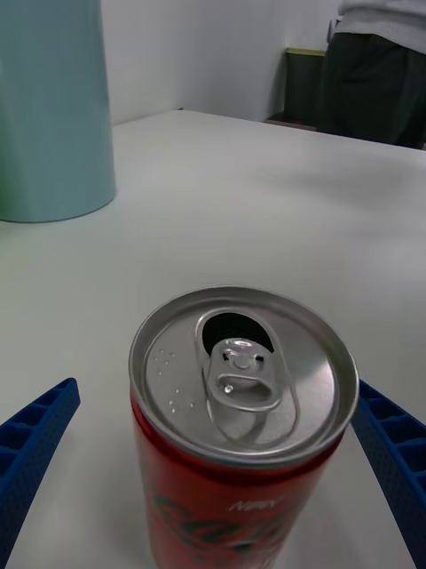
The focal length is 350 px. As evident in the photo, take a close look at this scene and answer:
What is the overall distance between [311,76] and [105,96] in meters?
1.286

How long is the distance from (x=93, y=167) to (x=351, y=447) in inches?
12.74

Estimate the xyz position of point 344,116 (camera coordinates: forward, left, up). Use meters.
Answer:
(0.942, -0.362, 0.463)

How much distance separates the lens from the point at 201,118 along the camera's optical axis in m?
0.760

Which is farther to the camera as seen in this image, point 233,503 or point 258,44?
point 258,44

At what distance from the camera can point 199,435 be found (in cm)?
6.7

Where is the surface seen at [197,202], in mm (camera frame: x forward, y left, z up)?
(407, 17, 98)

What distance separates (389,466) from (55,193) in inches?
13.22

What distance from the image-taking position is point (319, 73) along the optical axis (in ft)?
4.375

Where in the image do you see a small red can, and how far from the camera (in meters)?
(242, 418), 0.070 meters

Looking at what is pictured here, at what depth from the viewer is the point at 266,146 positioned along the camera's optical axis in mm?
620

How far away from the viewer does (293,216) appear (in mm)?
388

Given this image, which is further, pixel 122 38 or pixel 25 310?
pixel 122 38

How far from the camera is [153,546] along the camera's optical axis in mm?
119

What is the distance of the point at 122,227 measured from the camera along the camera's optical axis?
34.8cm

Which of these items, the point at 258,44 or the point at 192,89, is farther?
the point at 258,44

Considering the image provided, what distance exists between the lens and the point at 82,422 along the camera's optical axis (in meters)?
0.176

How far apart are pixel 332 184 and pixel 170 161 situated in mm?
235
